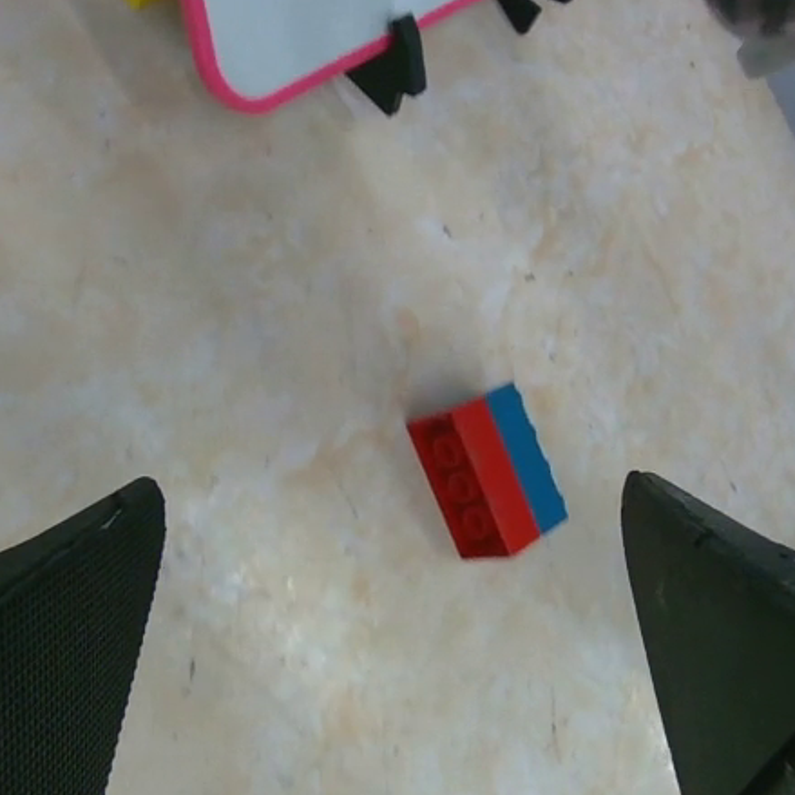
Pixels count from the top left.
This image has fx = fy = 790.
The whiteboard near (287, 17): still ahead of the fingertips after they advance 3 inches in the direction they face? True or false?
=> True.
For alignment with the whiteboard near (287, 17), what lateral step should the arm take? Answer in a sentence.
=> The horizontal offset in the image from the tool tip to the whiteboard near (287, 17) is 37 millimeters to the left.
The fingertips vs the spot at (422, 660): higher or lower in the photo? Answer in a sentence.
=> The fingertips are higher in the photo.
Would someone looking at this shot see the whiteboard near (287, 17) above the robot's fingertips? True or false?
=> True.
